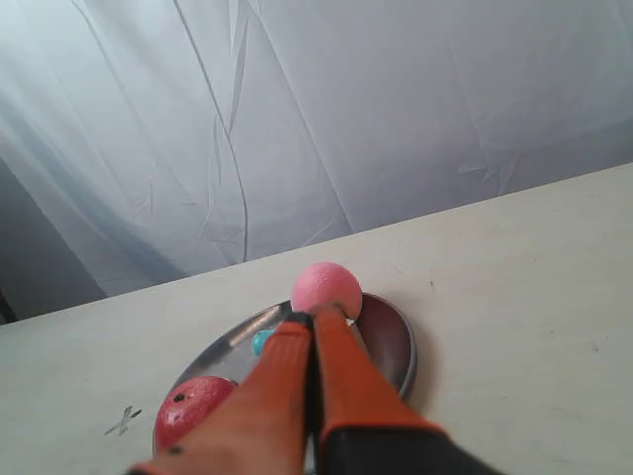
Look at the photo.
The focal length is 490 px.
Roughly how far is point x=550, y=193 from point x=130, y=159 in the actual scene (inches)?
It's about 28.9 in.
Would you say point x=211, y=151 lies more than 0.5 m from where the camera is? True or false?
true
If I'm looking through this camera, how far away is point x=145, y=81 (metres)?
It's roughly 0.863 m from the lens.
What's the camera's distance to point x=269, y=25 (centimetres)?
Its depth is about 76.4 cm.
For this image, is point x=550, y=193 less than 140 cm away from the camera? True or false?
true
